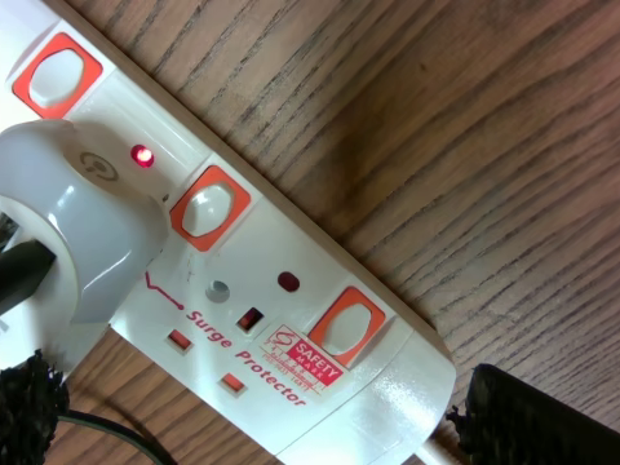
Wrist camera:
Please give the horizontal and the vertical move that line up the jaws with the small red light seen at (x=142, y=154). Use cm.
3.4 centimeters left, 4.2 centimeters up
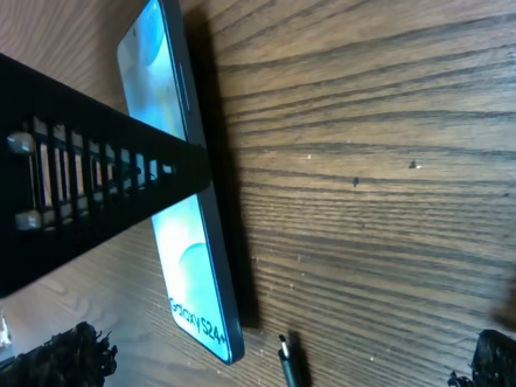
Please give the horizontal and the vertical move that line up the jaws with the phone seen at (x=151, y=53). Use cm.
6.0 centimeters left, 6.5 centimeters up
